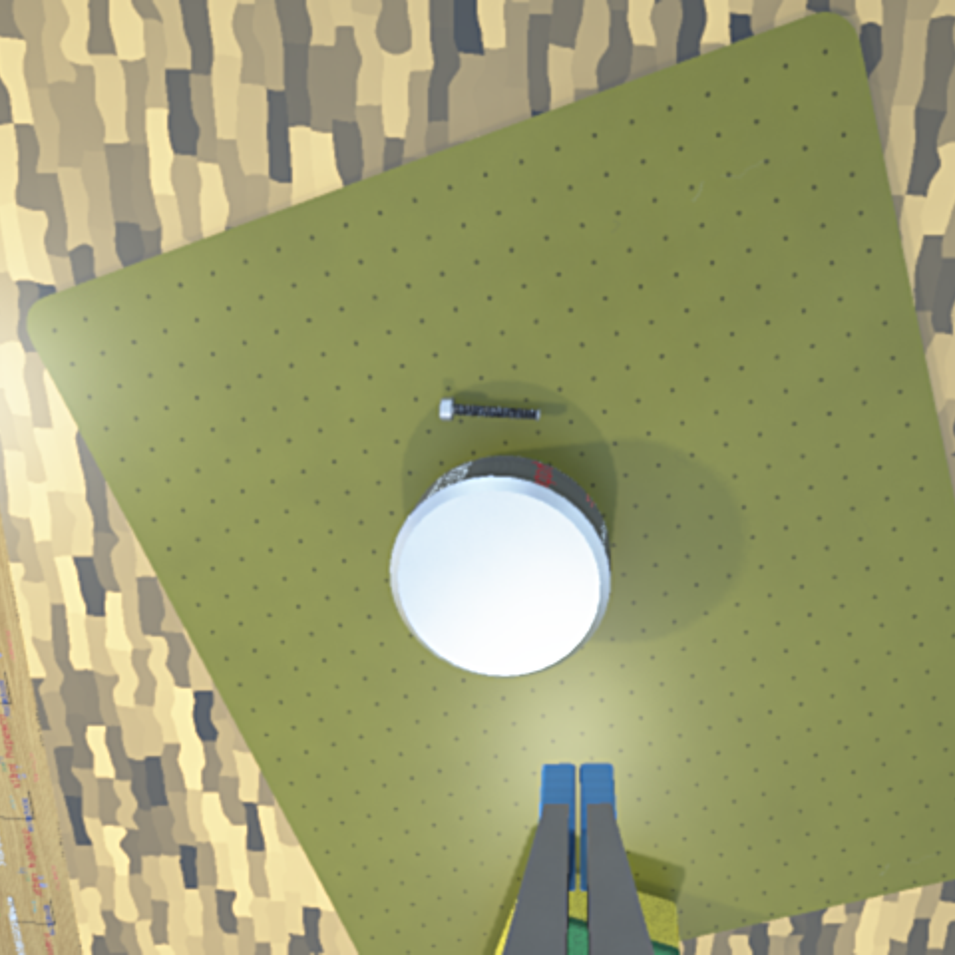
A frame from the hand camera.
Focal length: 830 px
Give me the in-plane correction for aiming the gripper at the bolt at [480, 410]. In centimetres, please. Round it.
Shift 4 centimetres left and 4 centimetres up.
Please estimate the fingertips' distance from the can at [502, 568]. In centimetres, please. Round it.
About 15 centimetres from the can at [502, 568].
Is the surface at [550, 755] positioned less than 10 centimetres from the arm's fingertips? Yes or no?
No
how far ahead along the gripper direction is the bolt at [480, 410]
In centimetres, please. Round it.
Roughly 18 centimetres.
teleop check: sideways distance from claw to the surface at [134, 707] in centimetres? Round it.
Close to 20 centimetres left.
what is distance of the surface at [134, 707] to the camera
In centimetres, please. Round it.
Close to 39 centimetres.
